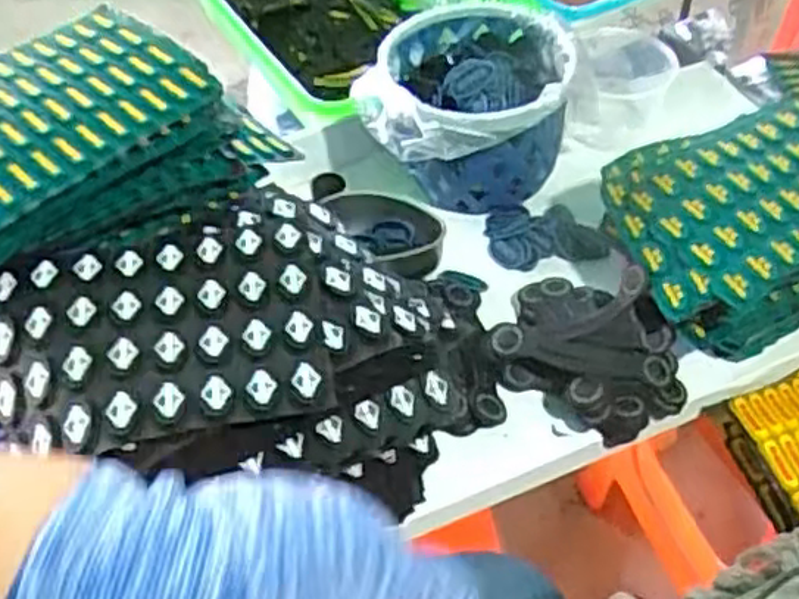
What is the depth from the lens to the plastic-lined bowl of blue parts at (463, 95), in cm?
80.6
